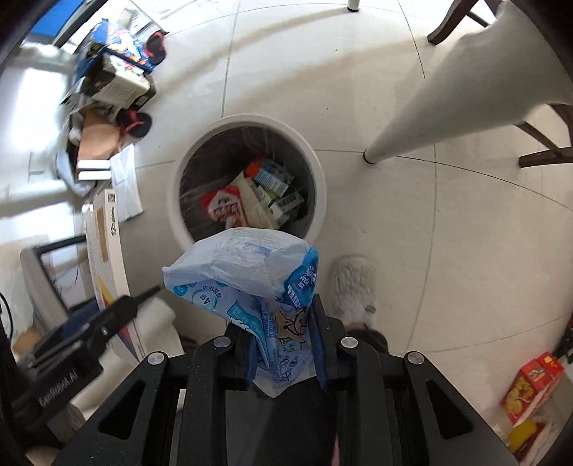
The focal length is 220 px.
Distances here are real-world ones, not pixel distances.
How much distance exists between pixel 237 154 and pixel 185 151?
10.7 centimetres

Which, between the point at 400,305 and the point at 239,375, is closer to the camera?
the point at 239,375

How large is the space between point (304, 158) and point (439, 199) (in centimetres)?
42.4

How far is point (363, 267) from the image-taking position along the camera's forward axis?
0.497 metres

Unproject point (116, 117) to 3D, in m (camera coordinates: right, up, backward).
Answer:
(-0.673, 0.506, -0.578)

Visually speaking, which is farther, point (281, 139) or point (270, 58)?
point (270, 58)

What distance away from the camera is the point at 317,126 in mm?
497

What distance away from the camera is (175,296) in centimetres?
67.7

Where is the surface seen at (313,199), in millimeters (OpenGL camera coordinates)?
(40, 62, -303)

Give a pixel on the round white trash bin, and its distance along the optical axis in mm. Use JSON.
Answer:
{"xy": [321, 186], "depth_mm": 279}

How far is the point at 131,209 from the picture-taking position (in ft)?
2.028

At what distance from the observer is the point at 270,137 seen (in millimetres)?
312

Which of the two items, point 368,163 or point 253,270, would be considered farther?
point 368,163

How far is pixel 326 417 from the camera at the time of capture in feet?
1.090

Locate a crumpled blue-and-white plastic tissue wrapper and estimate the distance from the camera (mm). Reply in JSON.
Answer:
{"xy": [244, 272], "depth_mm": 90}

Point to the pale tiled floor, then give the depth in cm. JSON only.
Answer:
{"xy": [466, 251], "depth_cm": 47.4}

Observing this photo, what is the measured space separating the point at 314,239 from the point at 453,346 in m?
0.677

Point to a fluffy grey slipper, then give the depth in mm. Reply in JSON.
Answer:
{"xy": [353, 287], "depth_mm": 489}

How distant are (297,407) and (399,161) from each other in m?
0.614

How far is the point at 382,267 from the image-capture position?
0.532 m

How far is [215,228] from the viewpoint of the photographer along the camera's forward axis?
1.295 feet
